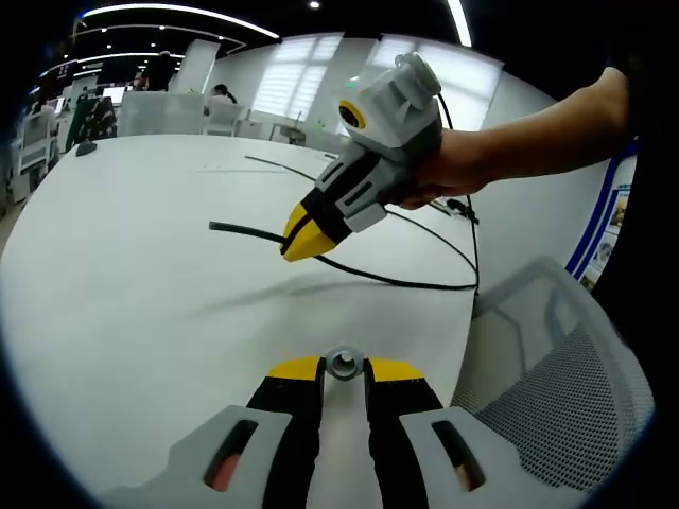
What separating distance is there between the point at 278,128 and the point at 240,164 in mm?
3213

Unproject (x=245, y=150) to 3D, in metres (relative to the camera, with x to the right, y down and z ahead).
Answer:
(-0.372, -0.409, 0.735)

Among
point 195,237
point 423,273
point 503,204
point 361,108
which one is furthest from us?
point 503,204

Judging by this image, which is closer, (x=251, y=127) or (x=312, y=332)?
(x=312, y=332)

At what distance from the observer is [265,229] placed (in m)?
0.303

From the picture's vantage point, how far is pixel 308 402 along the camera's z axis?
0.066m

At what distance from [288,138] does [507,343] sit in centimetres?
364.7

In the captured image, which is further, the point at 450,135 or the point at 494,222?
the point at 494,222

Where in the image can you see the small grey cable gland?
[342,364]

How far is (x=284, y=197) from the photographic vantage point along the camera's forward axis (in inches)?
17.16

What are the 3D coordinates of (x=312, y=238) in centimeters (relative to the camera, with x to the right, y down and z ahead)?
(-2.6, -1.6, 19.0)

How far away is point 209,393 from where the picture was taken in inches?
4.15

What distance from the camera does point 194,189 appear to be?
1.075 feet

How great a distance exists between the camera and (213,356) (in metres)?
0.129

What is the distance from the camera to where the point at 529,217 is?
175.8 cm

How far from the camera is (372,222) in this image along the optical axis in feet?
0.597

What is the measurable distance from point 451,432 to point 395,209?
0.715 meters

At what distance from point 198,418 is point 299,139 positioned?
3.376 metres
